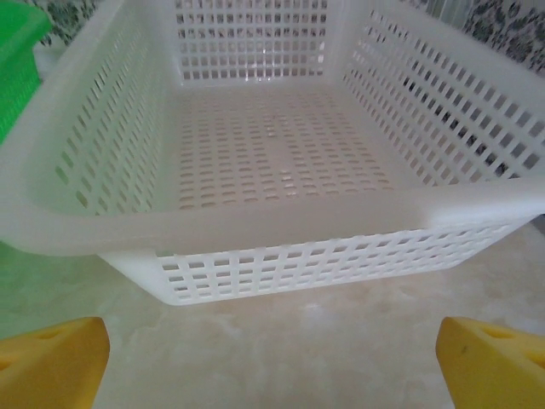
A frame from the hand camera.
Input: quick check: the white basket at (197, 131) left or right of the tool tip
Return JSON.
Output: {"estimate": "left"}
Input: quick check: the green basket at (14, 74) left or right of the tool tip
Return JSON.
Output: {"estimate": "left"}
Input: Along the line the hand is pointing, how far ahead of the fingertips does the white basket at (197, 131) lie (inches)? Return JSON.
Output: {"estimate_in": 10.0}
